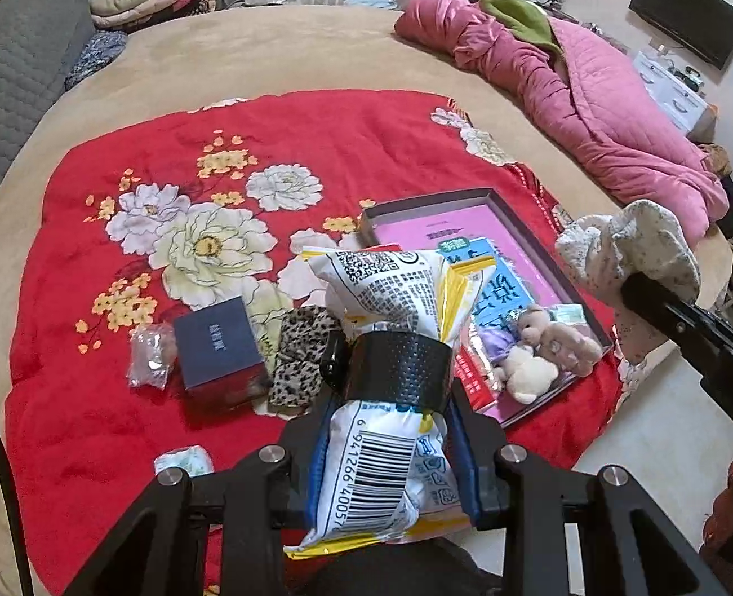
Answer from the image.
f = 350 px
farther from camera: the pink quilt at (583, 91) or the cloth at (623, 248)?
the pink quilt
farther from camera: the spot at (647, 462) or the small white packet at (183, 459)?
the spot at (647, 462)
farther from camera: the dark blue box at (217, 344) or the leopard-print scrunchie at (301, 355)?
the leopard-print scrunchie
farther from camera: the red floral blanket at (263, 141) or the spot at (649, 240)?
the red floral blanket at (263, 141)
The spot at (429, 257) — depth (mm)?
106mm
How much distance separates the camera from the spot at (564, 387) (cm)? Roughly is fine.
32cm
